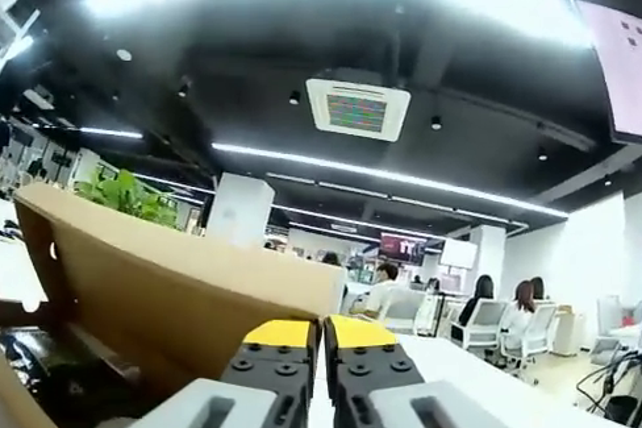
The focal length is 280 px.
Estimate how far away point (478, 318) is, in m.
2.203
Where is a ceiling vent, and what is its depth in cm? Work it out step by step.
Pixel: (366, 111)
Edge pixels: (309, 102), (404, 116)
Size in pixels = √((404 − 309)² + (116 − 102)²) = 96 px
Actual size ≈ 95.9 cm
Distance from the camera = focal length × actual size ÷ size in pixels = 280 × 95.9 ÷ 96 = 279.7 cm
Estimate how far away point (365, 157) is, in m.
3.891
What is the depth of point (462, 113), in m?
2.581
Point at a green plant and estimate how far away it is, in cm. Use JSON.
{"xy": [121, 192], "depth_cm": 63.9}
